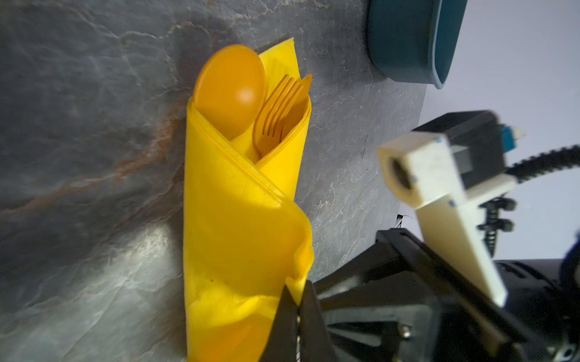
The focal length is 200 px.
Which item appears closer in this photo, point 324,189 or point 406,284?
point 406,284

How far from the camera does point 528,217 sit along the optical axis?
18.89 inches

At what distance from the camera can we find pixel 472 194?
3.73 inches

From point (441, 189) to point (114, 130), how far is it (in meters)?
0.141

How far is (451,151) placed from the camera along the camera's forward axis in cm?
9.0

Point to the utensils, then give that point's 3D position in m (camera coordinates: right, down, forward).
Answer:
(251, 112), at (-0.023, -0.033, 0.111)

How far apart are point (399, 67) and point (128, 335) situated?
288mm

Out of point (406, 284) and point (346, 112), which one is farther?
point (346, 112)

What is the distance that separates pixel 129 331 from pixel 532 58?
75.2cm

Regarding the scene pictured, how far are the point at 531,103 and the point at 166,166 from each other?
2.286ft

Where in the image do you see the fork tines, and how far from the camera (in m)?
(275, 119), 0.128 m

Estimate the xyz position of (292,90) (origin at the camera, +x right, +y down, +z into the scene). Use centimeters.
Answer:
(-0.1, -5.2, 12.9)

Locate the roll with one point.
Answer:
(239,219)

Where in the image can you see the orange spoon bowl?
(229, 90)

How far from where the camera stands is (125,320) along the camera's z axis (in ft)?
0.325

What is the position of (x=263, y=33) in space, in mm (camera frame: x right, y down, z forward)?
(-18, -81, 121)

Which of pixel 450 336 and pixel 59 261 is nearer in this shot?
pixel 59 261

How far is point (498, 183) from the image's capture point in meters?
0.094

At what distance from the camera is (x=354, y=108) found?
23.2 centimetres

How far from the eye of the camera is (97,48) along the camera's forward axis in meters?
0.072

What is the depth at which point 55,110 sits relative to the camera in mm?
68
